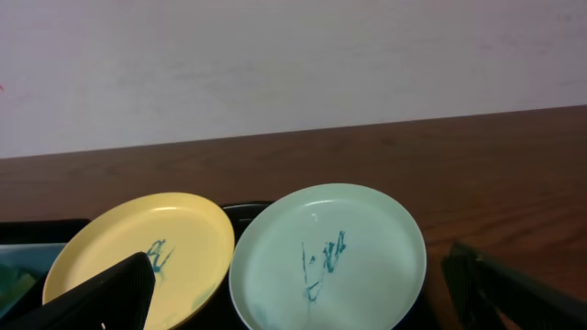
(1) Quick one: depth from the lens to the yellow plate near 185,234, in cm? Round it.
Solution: 34
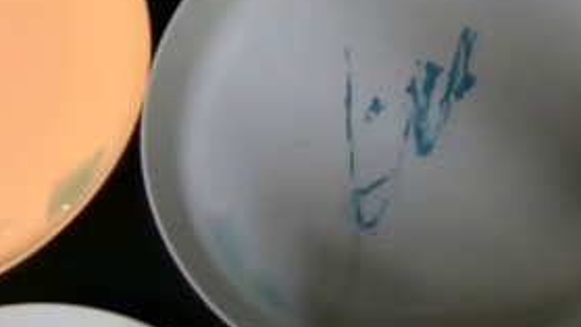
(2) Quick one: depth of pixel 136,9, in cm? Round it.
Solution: 25
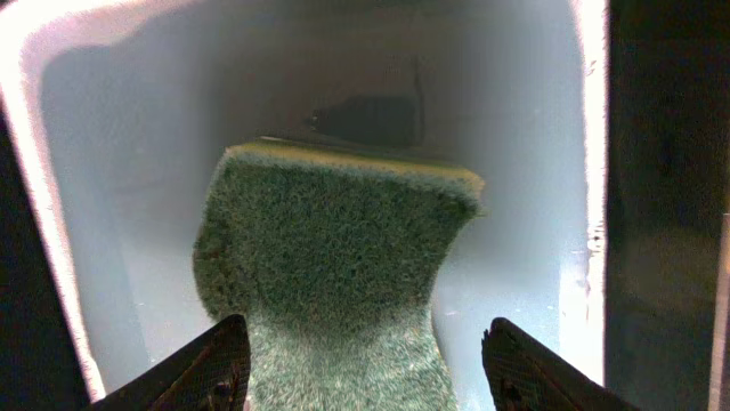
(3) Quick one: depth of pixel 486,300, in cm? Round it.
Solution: 12
